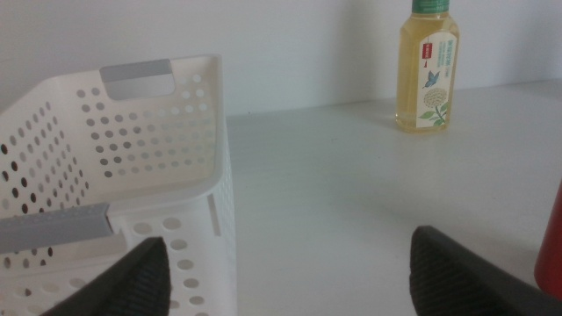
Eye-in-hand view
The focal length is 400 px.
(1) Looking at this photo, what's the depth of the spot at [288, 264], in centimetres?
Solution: 34 centimetres
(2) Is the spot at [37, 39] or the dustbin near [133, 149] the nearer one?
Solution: The dustbin near [133, 149]
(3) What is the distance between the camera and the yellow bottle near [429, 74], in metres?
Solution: 0.46 metres
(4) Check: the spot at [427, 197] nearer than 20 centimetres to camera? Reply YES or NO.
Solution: NO
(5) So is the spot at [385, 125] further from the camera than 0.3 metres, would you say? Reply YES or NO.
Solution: YES
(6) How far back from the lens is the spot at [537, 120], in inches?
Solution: 21 inches
